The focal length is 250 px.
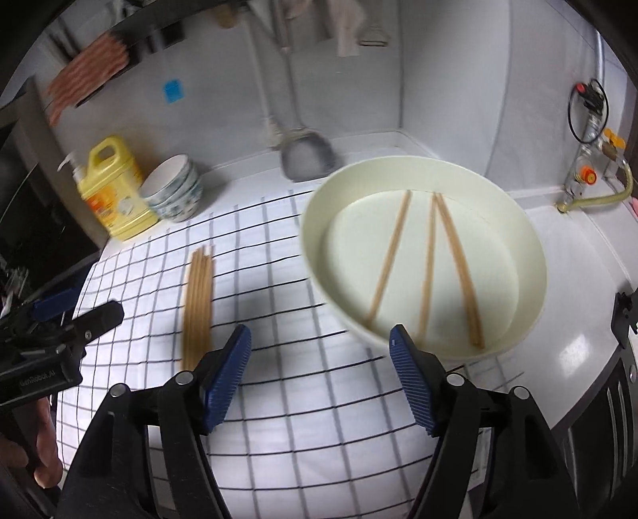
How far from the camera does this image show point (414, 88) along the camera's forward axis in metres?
0.352

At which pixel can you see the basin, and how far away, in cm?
(530, 256), 21.5 cm

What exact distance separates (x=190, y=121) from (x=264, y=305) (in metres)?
0.378

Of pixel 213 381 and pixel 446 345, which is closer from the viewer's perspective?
pixel 213 381

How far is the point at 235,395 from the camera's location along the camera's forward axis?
0.747 feet

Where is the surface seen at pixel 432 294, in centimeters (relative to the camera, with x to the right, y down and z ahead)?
(12.1, 2.4, 24.4)

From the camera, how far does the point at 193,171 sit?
1.231 ft

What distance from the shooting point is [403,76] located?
36.0 cm

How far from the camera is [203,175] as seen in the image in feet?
1.455

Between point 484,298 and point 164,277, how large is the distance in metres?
0.446

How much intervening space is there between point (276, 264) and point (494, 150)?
34.6cm

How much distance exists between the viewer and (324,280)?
27.0 cm

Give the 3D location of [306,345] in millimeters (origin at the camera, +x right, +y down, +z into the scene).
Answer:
(-15, 78, 255)

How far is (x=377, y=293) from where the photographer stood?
0.254 m

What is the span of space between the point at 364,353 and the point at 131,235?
1.697ft

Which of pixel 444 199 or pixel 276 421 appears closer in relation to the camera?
pixel 276 421

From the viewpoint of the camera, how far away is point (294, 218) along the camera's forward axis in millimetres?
367

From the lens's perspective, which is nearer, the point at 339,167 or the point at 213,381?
the point at 213,381
